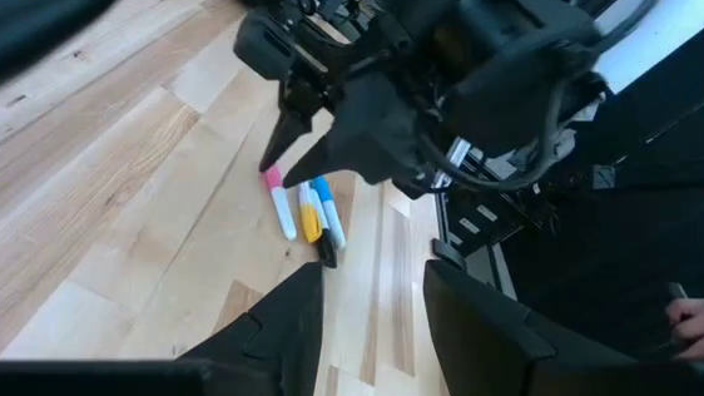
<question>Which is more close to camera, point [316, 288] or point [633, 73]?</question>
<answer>point [316, 288]</answer>
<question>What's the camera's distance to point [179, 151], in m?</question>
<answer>0.33 meters</answer>
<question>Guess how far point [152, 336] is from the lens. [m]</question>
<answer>0.23 meters</answer>
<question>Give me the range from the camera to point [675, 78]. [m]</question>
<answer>2.34 meters</answer>
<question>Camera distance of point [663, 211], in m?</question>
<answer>2.03 meters</answer>
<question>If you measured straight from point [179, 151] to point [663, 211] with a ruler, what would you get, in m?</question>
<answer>2.40 meters</answer>
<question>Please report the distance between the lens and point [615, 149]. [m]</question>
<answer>2.41 meters</answer>
